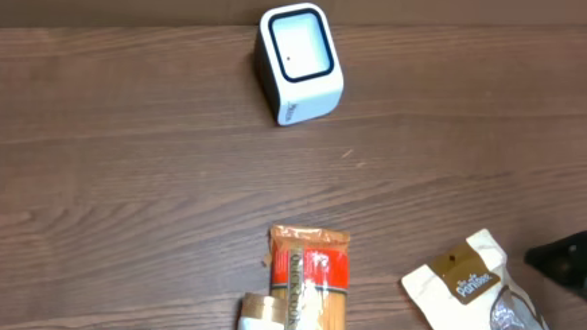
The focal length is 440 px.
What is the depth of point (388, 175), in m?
0.587
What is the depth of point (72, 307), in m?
0.468
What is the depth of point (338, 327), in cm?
48.5
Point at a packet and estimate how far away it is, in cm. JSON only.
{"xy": [486, 321], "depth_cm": 51.7}
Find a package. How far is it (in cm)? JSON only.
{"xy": [307, 249], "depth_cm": 50.4}
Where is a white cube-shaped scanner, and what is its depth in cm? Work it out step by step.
Position in the image: (298, 69)
Edges: (280, 7), (311, 117)
Size in pixels = sqrt((311 - 280)**2 + (117 - 7)**2) = 114 px
Physical size ~ 13.8 cm
Distance = focal length * physical size / size in pixels = 440 * 13.8 / 114 = 53.3 cm
